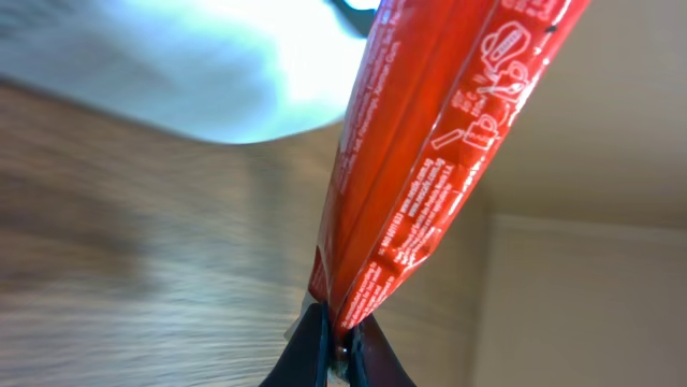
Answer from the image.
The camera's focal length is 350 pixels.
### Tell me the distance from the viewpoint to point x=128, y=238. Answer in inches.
3.8

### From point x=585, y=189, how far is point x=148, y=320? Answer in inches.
23.1

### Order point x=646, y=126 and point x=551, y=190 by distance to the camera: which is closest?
point x=646, y=126

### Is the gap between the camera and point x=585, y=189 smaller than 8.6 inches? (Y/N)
N.

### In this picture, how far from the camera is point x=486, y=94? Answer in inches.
2.1

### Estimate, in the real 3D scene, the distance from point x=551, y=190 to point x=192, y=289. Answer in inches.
22.2

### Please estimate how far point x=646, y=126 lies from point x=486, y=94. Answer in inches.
16.9

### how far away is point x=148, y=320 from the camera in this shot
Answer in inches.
4.1

